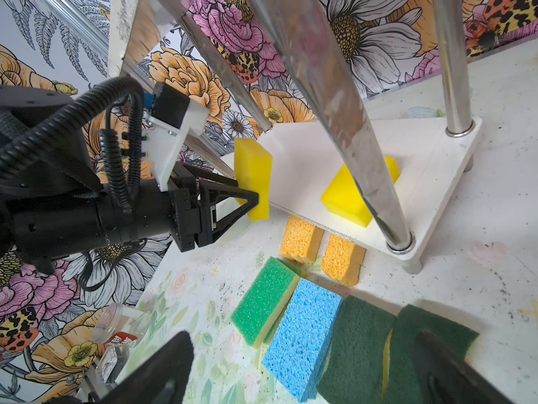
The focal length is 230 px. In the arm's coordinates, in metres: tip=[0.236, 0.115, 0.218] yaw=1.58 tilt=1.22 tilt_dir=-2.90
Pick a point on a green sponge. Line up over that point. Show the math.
Green sponge: pixel (350, 383)
Going straight down, the gripper lands at: (407, 381)
Error right in the image ≈ -0.060 m
Error up in the image ≈ 0.002 m
Image right, in the arm's axes = (cos(yaw), sin(yaw)) = (cos(1.58), sin(1.58)) = (-0.009, 1.000)
Image up, in the arm's axes = (-sin(yaw), cos(yaw)) = (-1.000, -0.009)
Move = error right * image right + error up * image up = -0.060 * (-0.009, 1.000) + 0.002 * (-1.000, -0.009) = (-0.001, -0.060) m
Goal = tip + move = (0.236, 0.115) + (-0.001, -0.060) = (0.235, 0.055) m
Distance to move = sqrt((-0.001)^2 + (-0.060)^2) = 0.060 m
Lined up to begin with (within 0.02 m)? 0.060 >= 0.02, so no
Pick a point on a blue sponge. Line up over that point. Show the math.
Blue sponge: pixel (294, 358)
Going straight down, the gripper lands at: (407, 381)
Error right in the image ≈ -0.130 m
Error up in the image ≈ 0.029 m
Image right, in the arm's axes = (cos(yaw), sin(yaw)) = (cos(1.58), sin(1.58)) = (-0.009, 1.000)
Image up, in the arm's axes = (-sin(yaw), cos(yaw)) = (-1.000, -0.009)
Move = error right * image right + error up * image up = -0.130 * (-0.009, 1.000) + 0.029 * (-1.000, -0.009) = (-0.028, -0.130) m
Goal = tip + move = (0.236, 0.115) + (-0.028, -0.130) = (0.208, -0.015) m
Distance to move = sqrt((-0.028)^2 + (-0.130)^2) = 0.133 m
Lined up to begin with (within 0.02 m)? 0.133 >= 0.02, so no
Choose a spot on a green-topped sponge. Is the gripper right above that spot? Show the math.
Green-topped sponge: pixel (260, 306)
Going straight down, the gripper lands at: (407, 381)
Error right in the image ≈ -0.186 m
Error up in the image ≈ 0.098 m
Image right, in the arm's axes = (cos(yaw), sin(yaw)) = (cos(1.58), sin(1.58)) = (-0.009, 1.000)
Image up, in the arm's axes = (-sin(yaw), cos(yaw)) = (-1.000, -0.009)
Move = error right * image right + error up * image up = -0.186 * (-0.009, 1.000) + 0.098 * (-1.000, -0.009) = (-0.096, -0.187) m
Goal = tip + move = (0.236, 0.115) + (-0.096, -0.187) = (0.140, -0.072) m
Distance to move = sqrt((-0.096)^2 + (-0.187)^2) = 0.210 m
Lined up (within 0.02 m)? 0.210 >= 0.02, so no
